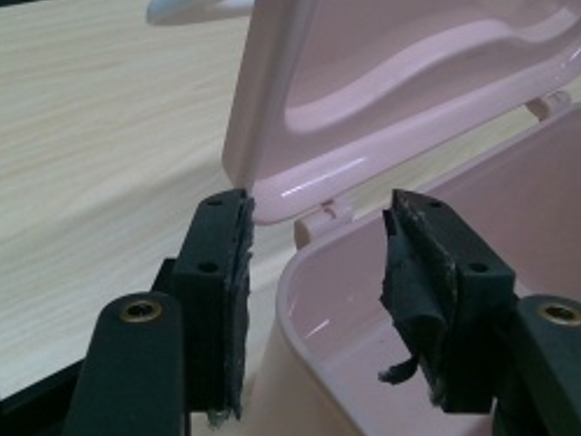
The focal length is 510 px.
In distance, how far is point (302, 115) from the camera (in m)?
0.152

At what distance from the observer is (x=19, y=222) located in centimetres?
29.4

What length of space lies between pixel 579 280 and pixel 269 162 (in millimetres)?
235

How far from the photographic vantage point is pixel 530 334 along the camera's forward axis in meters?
0.067

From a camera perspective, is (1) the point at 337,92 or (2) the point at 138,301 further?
(1) the point at 337,92

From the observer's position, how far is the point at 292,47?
0.095 metres

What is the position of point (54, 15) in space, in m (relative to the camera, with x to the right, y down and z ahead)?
(-0.208, -0.179, 0.435)

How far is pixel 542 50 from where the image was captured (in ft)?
0.735

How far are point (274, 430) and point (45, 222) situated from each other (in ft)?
0.628

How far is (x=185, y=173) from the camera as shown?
344 millimetres

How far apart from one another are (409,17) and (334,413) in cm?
12.1

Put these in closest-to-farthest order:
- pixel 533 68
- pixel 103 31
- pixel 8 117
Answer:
pixel 533 68
pixel 8 117
pixel 103 31

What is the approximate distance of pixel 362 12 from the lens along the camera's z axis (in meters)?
0.135

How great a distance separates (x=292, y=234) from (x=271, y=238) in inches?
0.56

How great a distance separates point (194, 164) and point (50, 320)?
0.462 feet

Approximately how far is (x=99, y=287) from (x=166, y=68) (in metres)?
0.213

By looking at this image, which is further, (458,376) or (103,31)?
(103,31)

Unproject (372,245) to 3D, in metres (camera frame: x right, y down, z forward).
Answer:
(0.031, 0.011, 0.198)

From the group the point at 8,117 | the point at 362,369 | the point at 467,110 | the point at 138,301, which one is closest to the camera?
the point at 138,301

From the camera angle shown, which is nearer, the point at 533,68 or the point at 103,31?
the point at 533,68

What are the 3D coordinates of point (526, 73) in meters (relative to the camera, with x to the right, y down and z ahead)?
(0.106, -0.065, 0.230)

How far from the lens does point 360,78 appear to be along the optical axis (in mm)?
165

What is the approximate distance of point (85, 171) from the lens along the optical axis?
32.8cm
